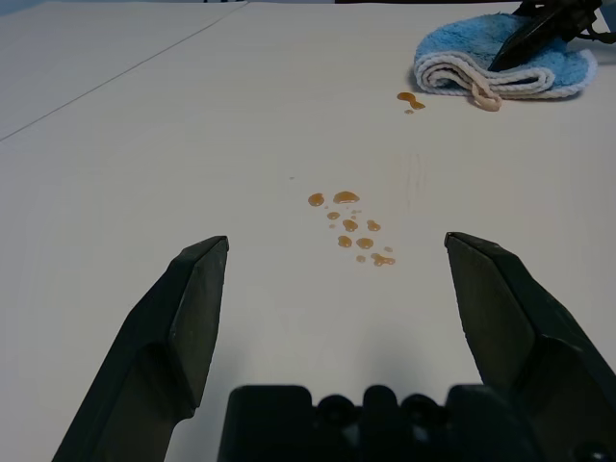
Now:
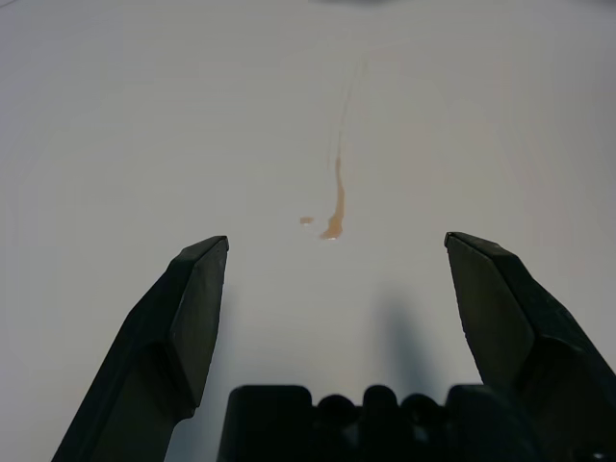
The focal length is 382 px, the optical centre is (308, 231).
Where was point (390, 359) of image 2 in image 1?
hidden
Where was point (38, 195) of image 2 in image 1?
[87, 279]
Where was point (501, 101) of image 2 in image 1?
[517, 173]
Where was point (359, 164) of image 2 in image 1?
[382, 241]
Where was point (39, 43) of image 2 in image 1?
[93, 137]
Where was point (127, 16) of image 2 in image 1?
[167, 108]
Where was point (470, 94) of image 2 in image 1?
[486, 168]
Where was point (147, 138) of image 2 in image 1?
[184, 221]
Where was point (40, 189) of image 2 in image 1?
[89, 273]
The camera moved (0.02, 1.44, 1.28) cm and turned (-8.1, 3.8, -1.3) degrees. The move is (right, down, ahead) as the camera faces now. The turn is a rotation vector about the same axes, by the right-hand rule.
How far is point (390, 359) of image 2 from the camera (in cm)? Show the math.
Same point in image 1: hidden, so can't triangulate
Depth ≈ 15.9 cm
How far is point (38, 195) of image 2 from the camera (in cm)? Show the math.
Same point in image 1: (87, 279)
Lens distortion: small
Corrected for the turn = (87, 279) rotated by (8.1, -3.8, 1.3) degrees = (53, 220)
Parallax in y = 220 - 195 = 25 px
Pixels from centre = 220 - 231 = -11 px
Depth = (focal length * move down - pixels from centre * move ahead) / parallax = (382 * 1.44 - (-11) * 1.28) / 25 = (550.08 - (-14.08)) / 25 = 564.16 / 25 = 22.6 cm
